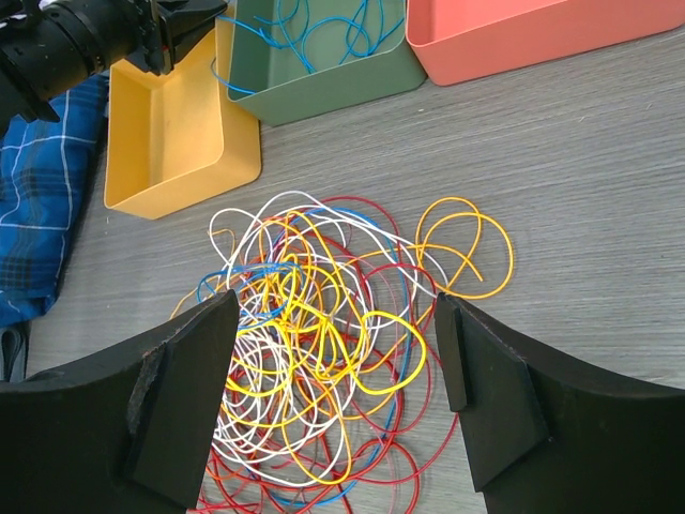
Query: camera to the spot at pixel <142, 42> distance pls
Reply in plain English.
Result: The distance between the lens and the spot at pixel <142, 42> is 382 mm.
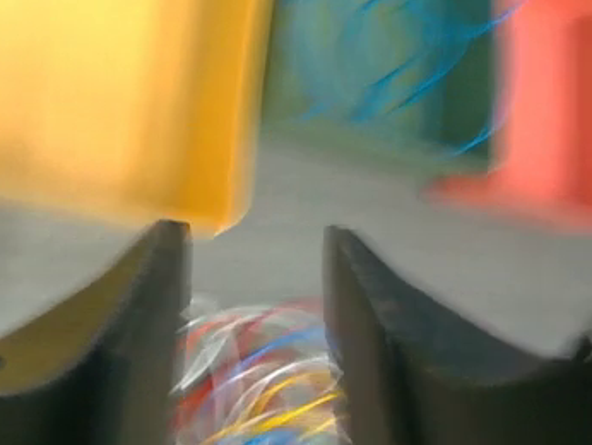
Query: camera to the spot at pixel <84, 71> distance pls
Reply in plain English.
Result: The distance between the lens and the spot at pixel <84, 71> is 311 mm.
